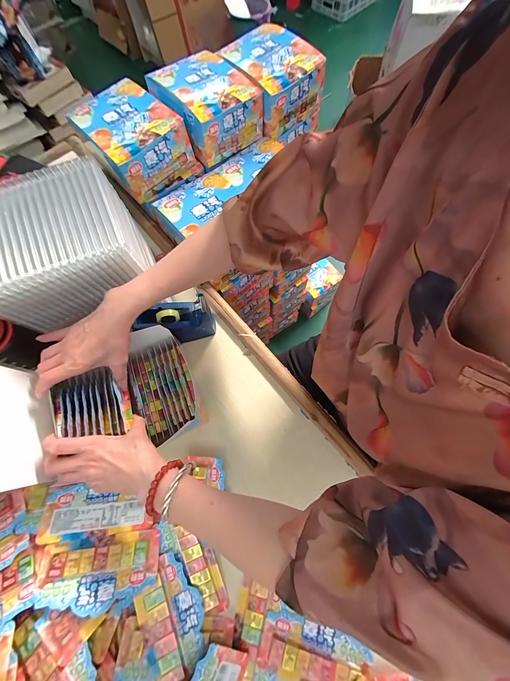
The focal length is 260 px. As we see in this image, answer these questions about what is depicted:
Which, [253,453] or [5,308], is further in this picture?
[253,453]

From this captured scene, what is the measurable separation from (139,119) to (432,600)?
2.381ft

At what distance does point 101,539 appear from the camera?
0.368m

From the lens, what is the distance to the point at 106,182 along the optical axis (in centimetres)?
38.5

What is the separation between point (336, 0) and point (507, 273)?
2.737 metres

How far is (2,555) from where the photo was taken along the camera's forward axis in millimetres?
342

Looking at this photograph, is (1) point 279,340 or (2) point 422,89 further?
(1) point 279,340

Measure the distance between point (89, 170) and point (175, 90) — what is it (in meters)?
0.297

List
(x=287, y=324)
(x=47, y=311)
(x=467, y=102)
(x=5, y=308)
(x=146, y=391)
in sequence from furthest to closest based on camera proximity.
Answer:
(x=287, y=324)
(x=146, y=391)
(x=47, y=311)
(x=5, y=308)
(x=467, y=102)

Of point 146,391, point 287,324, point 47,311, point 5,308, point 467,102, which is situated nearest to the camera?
point 467,102

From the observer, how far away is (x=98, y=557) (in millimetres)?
350

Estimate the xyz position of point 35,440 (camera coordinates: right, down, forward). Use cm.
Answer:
(-28.8, 13.2, 34.5)

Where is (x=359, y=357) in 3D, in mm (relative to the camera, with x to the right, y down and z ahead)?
(111, 18, 279)

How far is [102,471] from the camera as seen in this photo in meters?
0.312

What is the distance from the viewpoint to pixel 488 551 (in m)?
0.141

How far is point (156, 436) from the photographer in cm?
41.2

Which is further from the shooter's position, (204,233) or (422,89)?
(204,233)

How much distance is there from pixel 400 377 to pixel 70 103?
1.964 meters

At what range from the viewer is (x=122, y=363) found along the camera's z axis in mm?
373

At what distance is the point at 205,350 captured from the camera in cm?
50.4

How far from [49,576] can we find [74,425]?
188 mm

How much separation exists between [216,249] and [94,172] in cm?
20.5

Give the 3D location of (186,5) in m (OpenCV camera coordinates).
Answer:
(-0.368, -1.790, 1.410)
